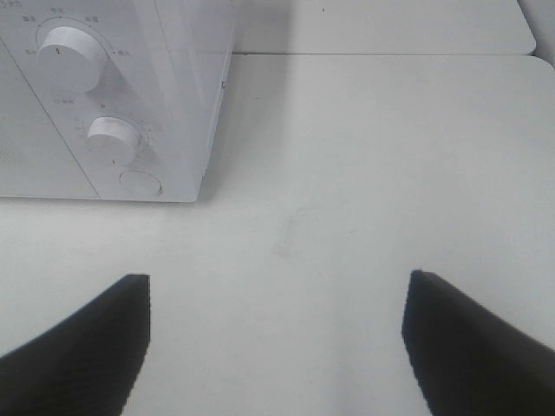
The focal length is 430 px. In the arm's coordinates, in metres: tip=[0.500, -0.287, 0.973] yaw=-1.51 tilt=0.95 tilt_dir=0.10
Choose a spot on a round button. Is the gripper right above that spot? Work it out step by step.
Round button: pixel (72, 56)
Going straight down, the gripper lands at: (285, 410)
Error right in the picture ≈ -0.122 m
Error up in the picture ≈ 0.171 m
Picture right, in the arm's axes = (cos(yaw), sin(yaw)) = (cos(-1.51), sin(-1.51)) = (0.061, -0.998)
Picture up, in the arm's axes = (-sin(yaw), cos(yaw)) = (0.998, 0.061)
Move = error right × picture right + error up × picture up = -0.122 × (0.061, -0.998) + 0.171 × (0.998, 0.061) = (0.163, 0.132) m
Target = tip + move = (0.500, -0.287) + (0.163, 0.132) = (0.663, -0.155) m
Distance to move = √(0.163² + 0.132²) = 0.210 m
Lined up (within 0.02 m)? 0.210 ≥ 0.02, so no
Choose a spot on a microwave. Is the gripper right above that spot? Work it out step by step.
Microwave: pixel (113, 86)
Going straight down, the gripper lands at: (285, 410)
Error right in the picture ≈ -0.113 m
Error up in the picture ≈ 0.185 m
Picture right, in the arm's axes = (cos(yaw), sin(yaw)) = (cos(-1.51), sin(-1.51)) = (0.061, -0.998)
Picture up, in the arm's axes = (-sin(yaw), cos(yaw)) = (0.998, 0.061)
Move = error right × picture right + error up × picture up = -0.113 × (0.061, -0.998) + 0.185 × (0.998, 0.061) = (0.178, 0.124) m
Target = tip + move = (0.500, -0.287) + (0.178, 0.124) = (0.678, -0.163) m
Distance to move = √(0.178² + 0.124²) = 0.217 m
Lined up (within 0.02 m)? 0.217 ≥ 0.02, so no
